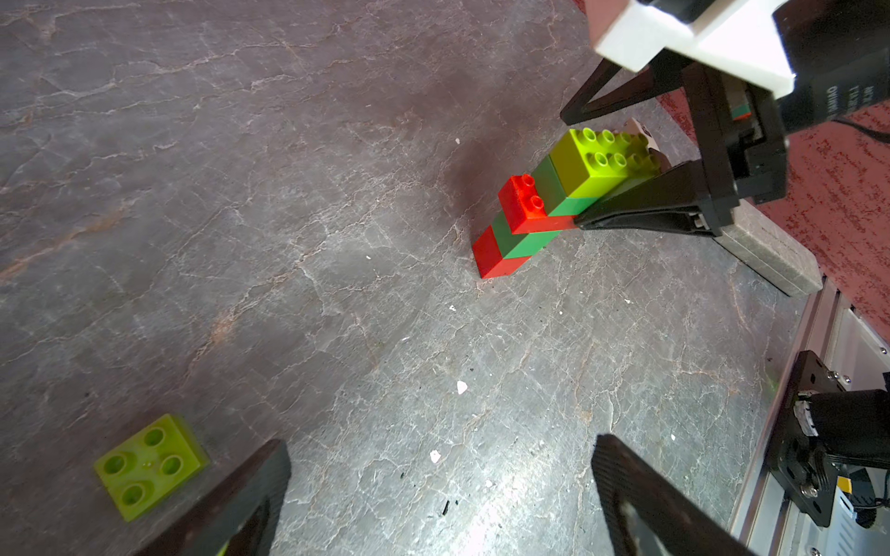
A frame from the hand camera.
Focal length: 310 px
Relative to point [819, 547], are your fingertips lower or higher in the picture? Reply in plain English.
The fingertips are higher in the picture.

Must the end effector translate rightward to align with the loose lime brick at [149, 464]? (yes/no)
no

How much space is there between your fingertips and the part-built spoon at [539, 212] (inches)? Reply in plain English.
approx 6.1 inches

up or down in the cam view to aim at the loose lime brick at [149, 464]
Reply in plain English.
Head down to aim at the loose lime brick at [149, 464].

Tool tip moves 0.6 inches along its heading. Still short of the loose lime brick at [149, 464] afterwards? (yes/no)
yes

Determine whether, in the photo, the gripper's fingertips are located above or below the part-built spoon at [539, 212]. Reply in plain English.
In the photo, the gripper's fingertips are below the part-built spoon at [539, 212].

